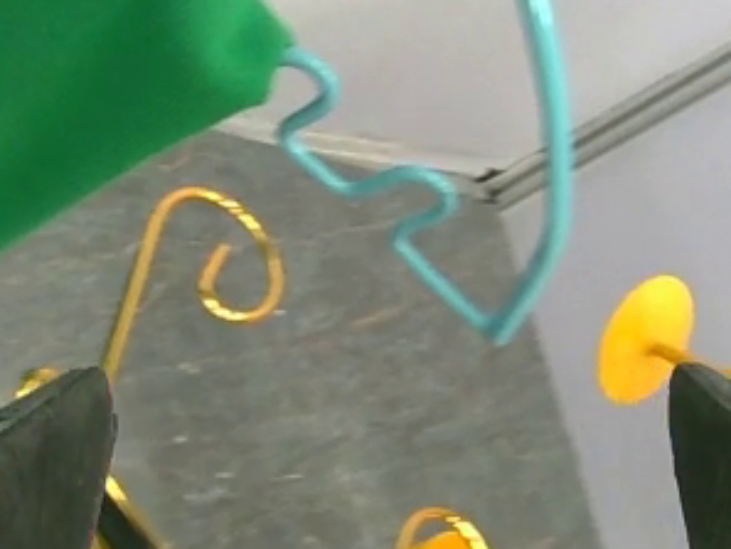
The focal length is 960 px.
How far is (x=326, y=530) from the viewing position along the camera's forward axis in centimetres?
70.4

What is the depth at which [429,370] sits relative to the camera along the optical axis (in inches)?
34.28

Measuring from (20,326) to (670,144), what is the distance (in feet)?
2.246

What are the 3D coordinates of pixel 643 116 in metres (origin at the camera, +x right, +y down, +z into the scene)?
(0.293, -0.166, 0.997)

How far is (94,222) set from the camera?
2.195ft

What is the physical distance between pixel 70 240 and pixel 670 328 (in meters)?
0.391

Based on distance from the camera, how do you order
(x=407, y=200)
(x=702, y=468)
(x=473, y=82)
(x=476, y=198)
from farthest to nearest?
1. (x=476, y=198)
2. (x=407, y=200)
3. (x=473, y=82)
4. (x=702, y=468)

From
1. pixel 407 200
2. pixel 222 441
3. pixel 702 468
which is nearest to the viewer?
pixel 702 468

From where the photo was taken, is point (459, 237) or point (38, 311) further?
point (459, 237)

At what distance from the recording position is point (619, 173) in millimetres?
1032

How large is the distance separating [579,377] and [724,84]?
0.340 meters

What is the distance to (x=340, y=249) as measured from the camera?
84.9cm

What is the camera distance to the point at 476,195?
3.502ft

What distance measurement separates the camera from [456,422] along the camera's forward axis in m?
0.866

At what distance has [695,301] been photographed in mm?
958

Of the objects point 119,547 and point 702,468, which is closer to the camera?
point 702,468

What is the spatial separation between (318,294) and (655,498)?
41.9cm

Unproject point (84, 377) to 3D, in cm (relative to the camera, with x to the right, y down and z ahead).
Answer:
(-4.0, 1.5, 13.8)

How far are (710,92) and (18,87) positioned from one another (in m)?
0.862

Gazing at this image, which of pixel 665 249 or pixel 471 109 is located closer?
pixel 471 109

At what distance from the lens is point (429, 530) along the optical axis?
780 mm

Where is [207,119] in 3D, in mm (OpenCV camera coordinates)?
(-39, -39, 241)

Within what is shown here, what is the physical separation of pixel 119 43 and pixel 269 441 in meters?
0.508
